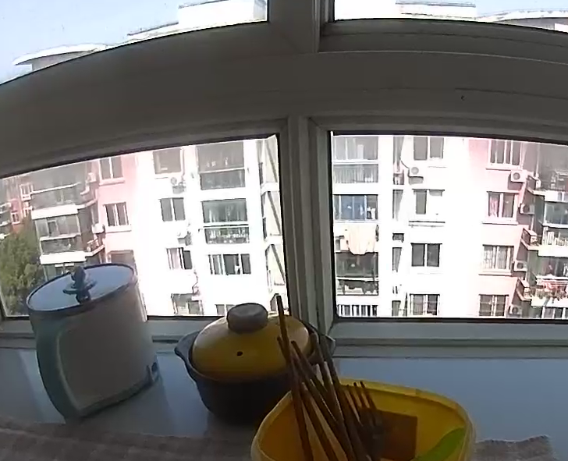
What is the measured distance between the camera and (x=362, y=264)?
698mm

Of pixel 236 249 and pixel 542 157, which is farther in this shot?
pixel 236 249

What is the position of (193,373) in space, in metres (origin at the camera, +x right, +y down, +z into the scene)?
(-0.107, 0.157, 0.527)

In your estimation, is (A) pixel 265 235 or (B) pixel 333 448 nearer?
(B) pixel 333 448

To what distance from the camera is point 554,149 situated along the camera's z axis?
1.932ft

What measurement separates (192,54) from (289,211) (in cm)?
25.7

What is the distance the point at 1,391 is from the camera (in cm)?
66.3

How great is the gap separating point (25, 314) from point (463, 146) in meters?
0.86

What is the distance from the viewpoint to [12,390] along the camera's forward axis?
66.2 centimetres

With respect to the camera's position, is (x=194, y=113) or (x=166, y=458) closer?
(x=166, y=458)

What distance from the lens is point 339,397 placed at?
1.158 ft

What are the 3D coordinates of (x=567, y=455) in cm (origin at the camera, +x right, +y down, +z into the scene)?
(29.8, 23.4, 40.5)

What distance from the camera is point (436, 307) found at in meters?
0.69

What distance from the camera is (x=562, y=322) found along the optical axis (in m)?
0.64

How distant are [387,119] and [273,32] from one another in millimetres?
186

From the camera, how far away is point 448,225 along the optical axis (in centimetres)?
65.5

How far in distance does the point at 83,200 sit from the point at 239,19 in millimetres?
387

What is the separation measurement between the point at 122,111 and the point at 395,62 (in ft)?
1.22

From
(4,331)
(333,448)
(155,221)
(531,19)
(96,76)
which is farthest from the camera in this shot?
(4,331)

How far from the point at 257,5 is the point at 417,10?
0.690ft

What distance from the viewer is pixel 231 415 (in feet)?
1.73

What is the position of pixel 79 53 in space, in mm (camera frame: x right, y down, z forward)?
(-326, -283, 665)

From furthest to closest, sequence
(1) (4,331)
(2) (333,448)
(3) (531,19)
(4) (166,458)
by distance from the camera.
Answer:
1. (1) (4,331)
2. (3) (531,19)
3. (4) (166,458)
4. (2) (333,448)
